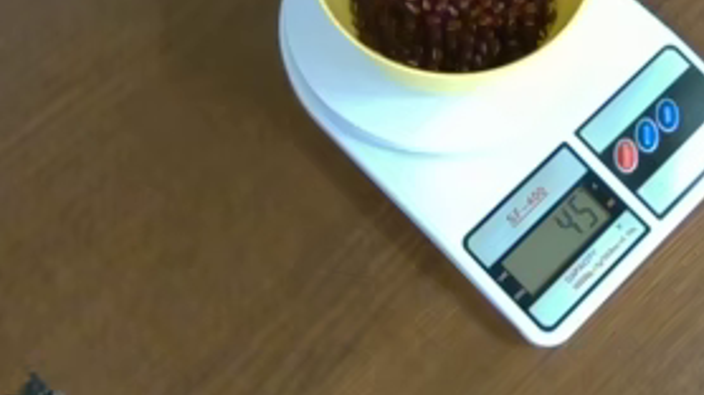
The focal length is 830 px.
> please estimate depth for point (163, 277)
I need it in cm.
Close to 39.6 cm.
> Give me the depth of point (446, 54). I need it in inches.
Around 14.1 in.
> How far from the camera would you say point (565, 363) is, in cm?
36.2 cm from the camera.
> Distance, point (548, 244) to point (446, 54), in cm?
9.5 cm
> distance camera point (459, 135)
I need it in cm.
Approximately 36.1 cm.
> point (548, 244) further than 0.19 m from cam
yes
